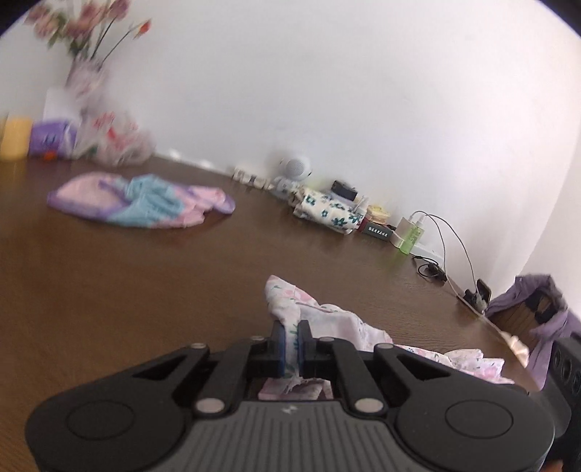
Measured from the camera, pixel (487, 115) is 0.674 m away.
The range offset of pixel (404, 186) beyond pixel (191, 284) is 0.530 m.
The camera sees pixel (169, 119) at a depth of 0.633 m.
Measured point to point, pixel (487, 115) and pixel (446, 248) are 0.559 m apart.
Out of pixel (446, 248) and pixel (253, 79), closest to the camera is pixel (253, 79).
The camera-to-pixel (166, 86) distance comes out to 0.581 m.
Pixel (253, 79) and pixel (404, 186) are 0.568 m apart.
